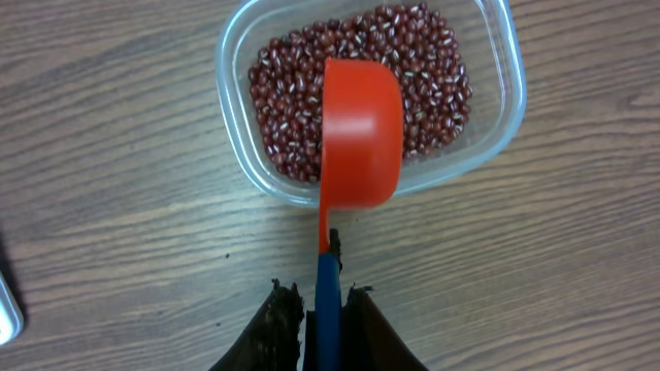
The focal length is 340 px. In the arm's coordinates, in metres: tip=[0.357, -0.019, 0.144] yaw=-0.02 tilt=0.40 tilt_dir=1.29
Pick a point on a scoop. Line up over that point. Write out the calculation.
Scoop: pixel (363, 103)
Going straight down, the gripper lands at: (326, 306)
Offset right in the picture ≈ 0.017 m
Offset up in the picture ≈ 0.064 m
Picture right, in the arm's axes = (cos(yaw), sin(yaw)) = (cos(-0.02), sin(-0.02)) = (1.000, -0.020)
Picture up, in the arm's axes = (-sin(yaw), cos(yaw)) = (0.020, 1.000)
Move = offset right · picture right + offset up · picture up = 0.017 · (1.000, -0.020) + 0.064 · (0.020, 1.000) = (0.018, 0.064) m
Goal = tip + move = (0.357, -0.019) + (0.018, 0.064) = (0.375, 0.045) m
Length of the move = √(0.018² + 0.064²) = 0.066 m
Lined up already (within 0.02 m)? 0.066 ≥ 0.02, so no
